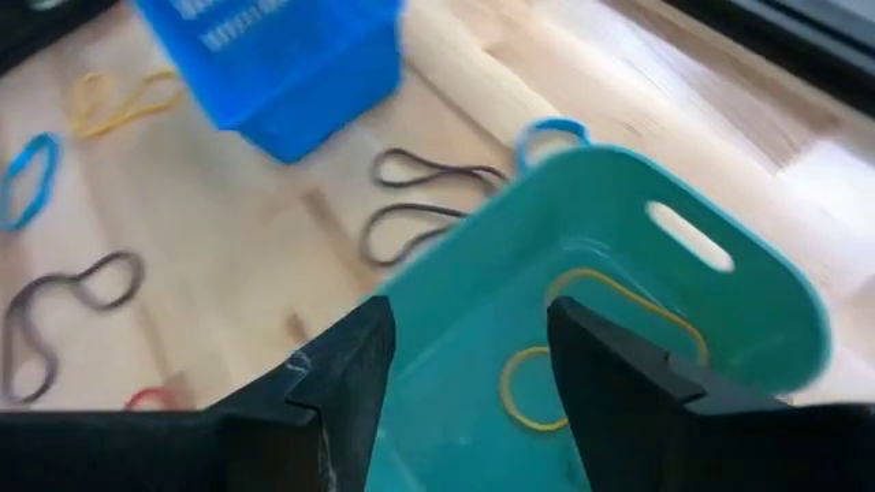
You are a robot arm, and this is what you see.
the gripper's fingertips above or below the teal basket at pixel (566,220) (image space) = Below
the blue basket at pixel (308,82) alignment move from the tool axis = Left: 7.3 cm, up: 5.3 cm
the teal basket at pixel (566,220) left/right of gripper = Right
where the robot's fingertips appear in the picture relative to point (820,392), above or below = Above
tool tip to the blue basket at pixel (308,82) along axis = 13.6 cm
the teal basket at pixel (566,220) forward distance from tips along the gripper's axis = 8.6 cm
